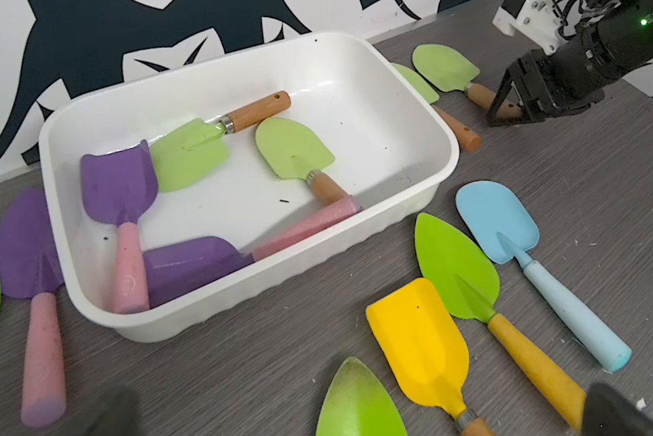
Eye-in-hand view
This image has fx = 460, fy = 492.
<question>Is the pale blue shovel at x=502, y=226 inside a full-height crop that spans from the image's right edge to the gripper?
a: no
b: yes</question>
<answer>b: yes</answer>
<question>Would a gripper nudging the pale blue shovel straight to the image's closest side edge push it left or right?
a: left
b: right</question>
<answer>b: right</answer>
